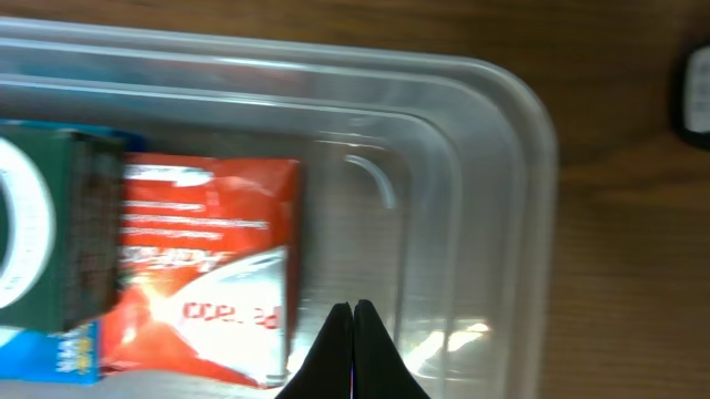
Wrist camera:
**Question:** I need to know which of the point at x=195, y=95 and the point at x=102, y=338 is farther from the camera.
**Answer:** point at x=195, y=95

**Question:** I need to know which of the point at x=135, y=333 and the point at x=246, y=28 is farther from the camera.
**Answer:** point at x=246, y=28

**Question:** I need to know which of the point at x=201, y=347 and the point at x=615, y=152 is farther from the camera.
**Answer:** point at x=615, y=152

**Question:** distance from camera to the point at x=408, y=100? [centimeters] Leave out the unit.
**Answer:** 16.8

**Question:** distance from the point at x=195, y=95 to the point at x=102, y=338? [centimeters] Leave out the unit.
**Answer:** 10.7

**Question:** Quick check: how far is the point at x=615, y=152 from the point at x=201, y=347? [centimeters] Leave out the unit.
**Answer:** 20.2

